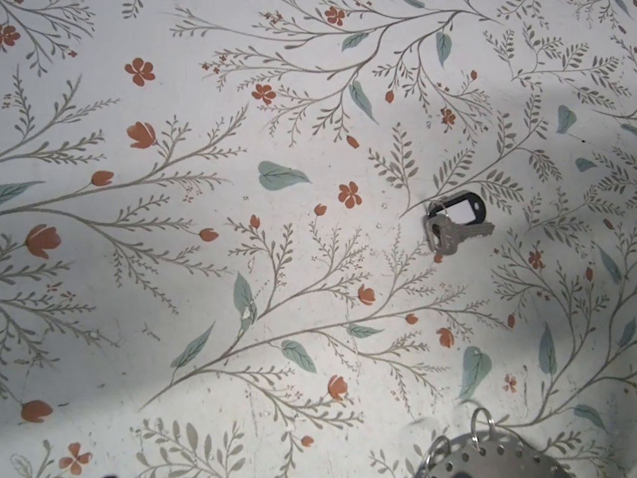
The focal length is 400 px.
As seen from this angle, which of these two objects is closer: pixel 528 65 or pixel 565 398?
pixel 565 398

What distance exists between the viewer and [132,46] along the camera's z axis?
0.780 ft

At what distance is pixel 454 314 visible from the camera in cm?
25.6

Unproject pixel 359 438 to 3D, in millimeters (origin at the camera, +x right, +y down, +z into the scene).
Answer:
(21, 100, 210)

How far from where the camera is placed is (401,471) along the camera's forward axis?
0.212 m

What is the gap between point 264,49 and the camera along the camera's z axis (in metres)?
0.271

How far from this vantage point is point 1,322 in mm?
168

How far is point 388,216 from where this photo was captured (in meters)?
0.263

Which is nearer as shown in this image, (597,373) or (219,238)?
(219,238)

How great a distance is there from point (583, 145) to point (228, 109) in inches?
11.41

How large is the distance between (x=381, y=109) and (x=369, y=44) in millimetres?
52

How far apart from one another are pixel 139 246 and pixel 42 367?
0.068 meters

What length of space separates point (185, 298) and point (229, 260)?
3.1 cm

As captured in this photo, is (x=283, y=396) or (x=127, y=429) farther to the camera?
(x=283, y=396)

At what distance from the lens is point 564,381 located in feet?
0.884

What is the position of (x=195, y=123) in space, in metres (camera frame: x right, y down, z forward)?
(-0.073, -0.063, 0.236)

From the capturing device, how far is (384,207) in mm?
264

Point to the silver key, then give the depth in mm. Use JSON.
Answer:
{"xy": [450, 232], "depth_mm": 271}
